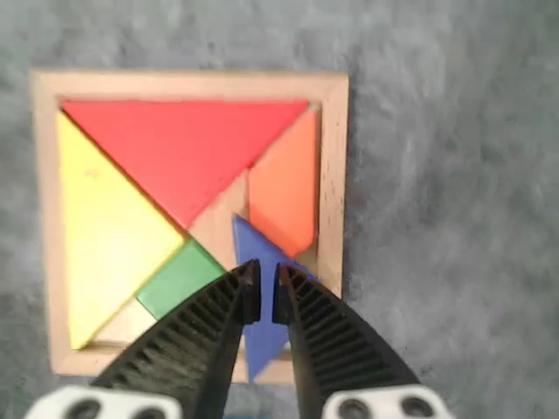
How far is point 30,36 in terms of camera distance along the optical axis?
0.166 metres

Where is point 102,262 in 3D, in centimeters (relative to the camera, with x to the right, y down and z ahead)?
(-6.9, 2.3, 16.1)

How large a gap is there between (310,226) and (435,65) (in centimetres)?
7.9

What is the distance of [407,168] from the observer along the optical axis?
16.0cm

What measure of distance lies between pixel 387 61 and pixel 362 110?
0.068ft

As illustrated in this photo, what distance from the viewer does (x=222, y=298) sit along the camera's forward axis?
106mm

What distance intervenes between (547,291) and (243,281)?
0.129 metres

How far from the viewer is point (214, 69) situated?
161mm

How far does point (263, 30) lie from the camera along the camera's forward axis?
0.519ft

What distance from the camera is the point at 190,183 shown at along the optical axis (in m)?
0.155

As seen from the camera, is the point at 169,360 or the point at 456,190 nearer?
the point at 169,360

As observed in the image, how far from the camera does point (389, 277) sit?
0.166 meters

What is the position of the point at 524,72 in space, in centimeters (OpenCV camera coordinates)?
(9.6, -5.1, 15.3)

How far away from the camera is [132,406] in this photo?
0.071 meters

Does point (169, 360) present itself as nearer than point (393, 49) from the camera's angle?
Yes

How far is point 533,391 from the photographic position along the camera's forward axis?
16.4cm

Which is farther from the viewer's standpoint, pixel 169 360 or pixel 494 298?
pixel 494 298

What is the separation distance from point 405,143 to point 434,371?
9.6 cm

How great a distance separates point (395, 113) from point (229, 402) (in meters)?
0.143

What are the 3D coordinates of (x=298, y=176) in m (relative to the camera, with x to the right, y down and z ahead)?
(0.009, -0.011, 0.153)
